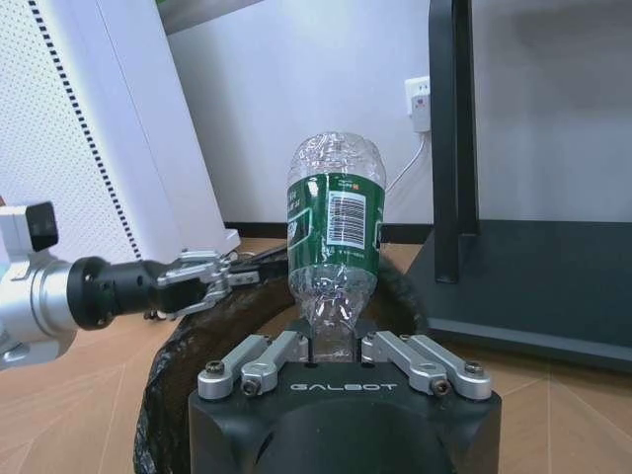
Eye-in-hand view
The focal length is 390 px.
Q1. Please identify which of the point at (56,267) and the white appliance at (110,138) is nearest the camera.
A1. the point at (56,267)

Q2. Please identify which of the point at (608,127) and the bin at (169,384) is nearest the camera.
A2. the bin at (169,384)

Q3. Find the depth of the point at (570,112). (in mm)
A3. 784 millimeters

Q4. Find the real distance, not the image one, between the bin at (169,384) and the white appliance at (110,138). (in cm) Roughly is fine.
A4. 67 centimeters

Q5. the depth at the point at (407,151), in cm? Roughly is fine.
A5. 98 centimeters

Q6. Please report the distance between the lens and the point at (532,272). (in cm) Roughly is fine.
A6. 71 centimeters

